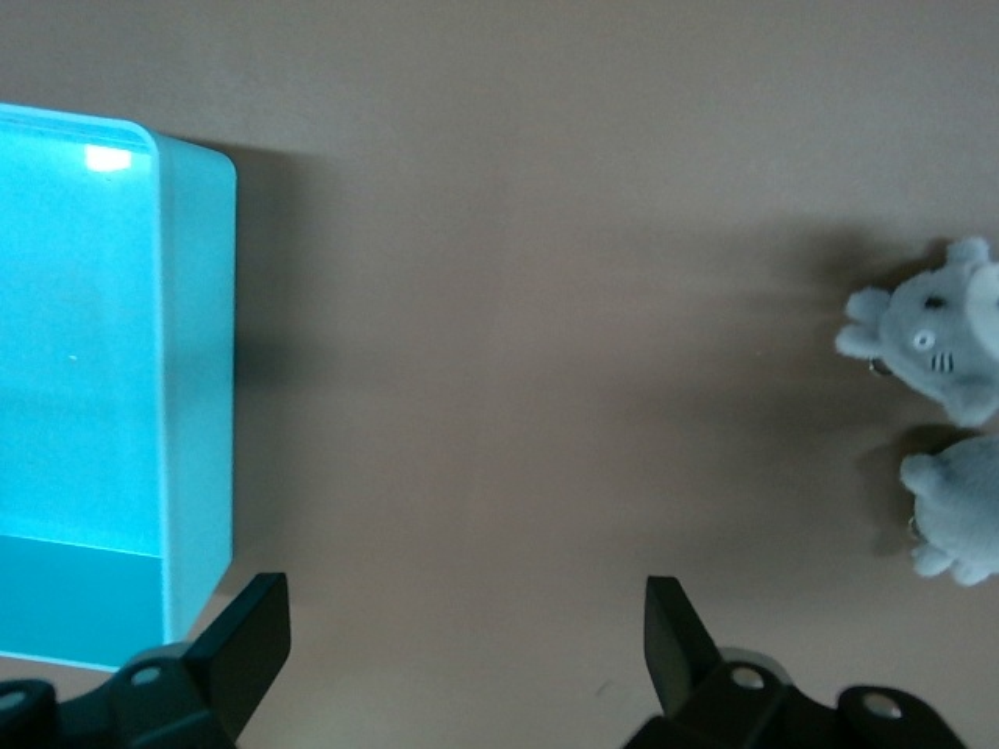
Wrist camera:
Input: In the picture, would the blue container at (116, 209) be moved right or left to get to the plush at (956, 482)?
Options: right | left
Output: right
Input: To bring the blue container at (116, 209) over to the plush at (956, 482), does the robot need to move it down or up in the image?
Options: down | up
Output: down
